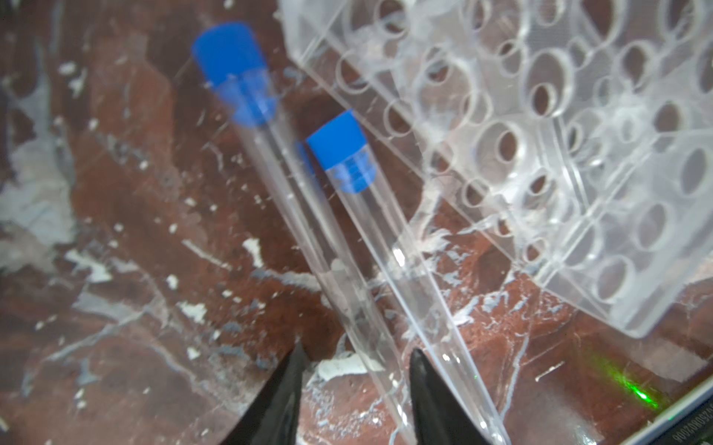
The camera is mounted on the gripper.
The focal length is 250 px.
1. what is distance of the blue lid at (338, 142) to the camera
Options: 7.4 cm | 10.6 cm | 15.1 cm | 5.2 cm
7.4 cm
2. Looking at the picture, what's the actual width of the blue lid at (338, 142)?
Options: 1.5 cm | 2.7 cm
1.5 cm
